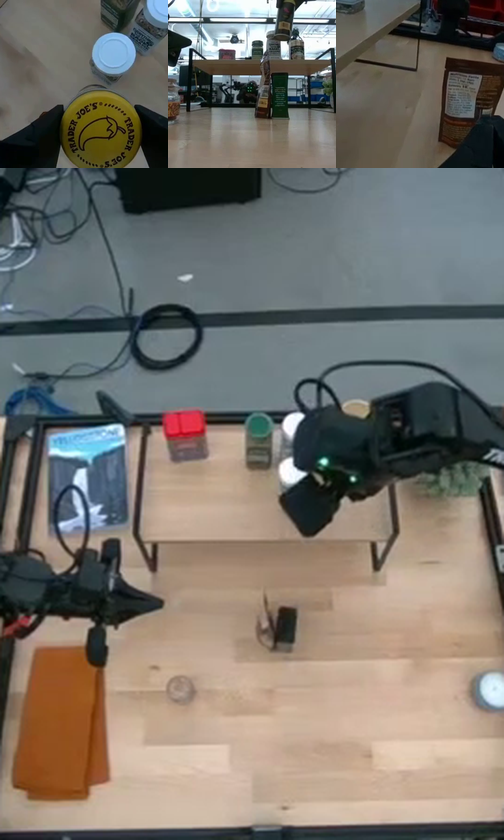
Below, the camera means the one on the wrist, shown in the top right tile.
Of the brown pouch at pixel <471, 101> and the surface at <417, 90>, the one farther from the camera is the surface at <417, 90>.
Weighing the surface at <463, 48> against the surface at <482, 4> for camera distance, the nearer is the surface at <463, 48>.
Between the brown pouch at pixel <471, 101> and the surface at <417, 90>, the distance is 0.167m.
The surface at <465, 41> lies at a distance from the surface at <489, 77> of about 0.434m.
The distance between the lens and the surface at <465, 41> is 0.676m.
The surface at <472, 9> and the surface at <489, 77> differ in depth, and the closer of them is the surface at <489, 77>.
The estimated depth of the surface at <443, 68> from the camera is 0.526m.
